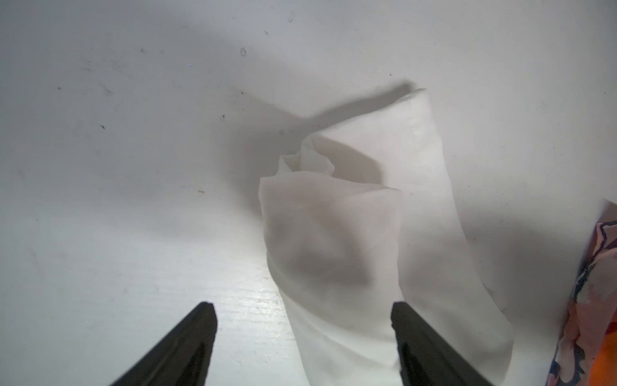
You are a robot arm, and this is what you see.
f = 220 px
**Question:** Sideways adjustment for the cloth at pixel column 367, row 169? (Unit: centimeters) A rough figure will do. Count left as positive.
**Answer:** -5

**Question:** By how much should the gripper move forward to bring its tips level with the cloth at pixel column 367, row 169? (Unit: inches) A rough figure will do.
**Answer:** 4

